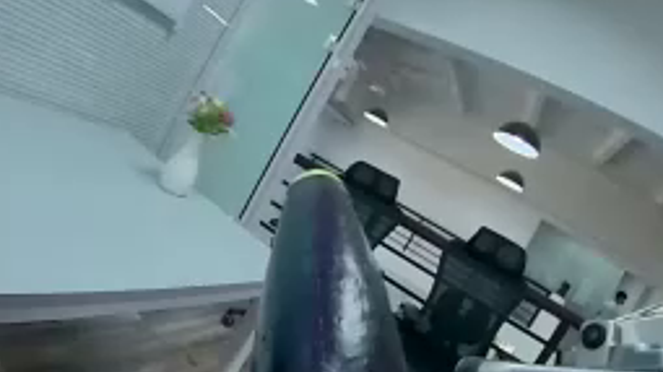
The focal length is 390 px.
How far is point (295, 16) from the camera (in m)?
2.24
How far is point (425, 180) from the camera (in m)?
5.64
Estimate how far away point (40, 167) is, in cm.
78.0
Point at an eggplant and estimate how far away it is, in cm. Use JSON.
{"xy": [331, 336], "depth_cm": 10.0}
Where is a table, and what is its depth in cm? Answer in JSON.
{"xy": [9, 219], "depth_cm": 53.8}
